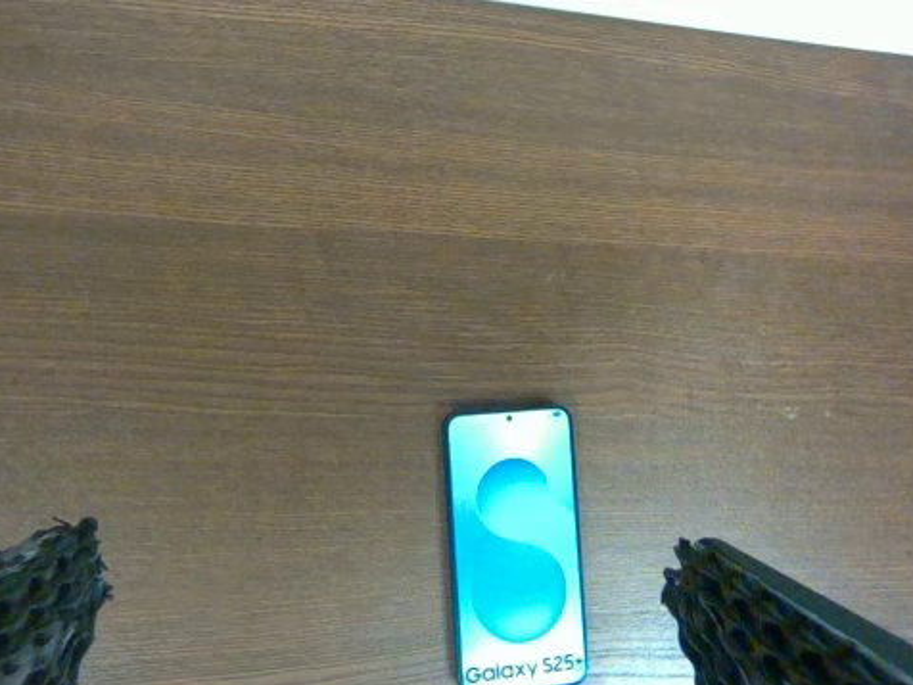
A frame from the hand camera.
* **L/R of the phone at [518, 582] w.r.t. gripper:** Right
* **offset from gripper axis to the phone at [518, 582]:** 68 millimeters right, 200 millimeters down
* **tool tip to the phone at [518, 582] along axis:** 184 millimeters
